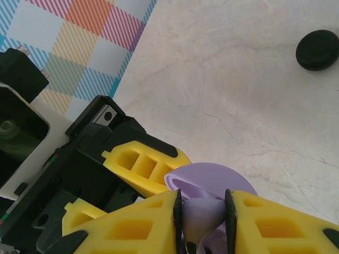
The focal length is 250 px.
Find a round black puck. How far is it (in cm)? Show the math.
Position in the image: (318, 50)
Endpoints: (304, 36), (332, 64)
Apparent span = √((332 − 304)² + (64 − 36)²) = 40 px
True span ≈ 4.6 cm
Distance from the camera = focal length × true span / apparent span = 250 × 4.6 / 40 = 28.8 cm
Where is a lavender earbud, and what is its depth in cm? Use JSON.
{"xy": [204, 213], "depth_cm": 8.5}
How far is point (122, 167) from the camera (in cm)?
12.7
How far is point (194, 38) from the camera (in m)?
0.482
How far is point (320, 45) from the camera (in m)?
0.281
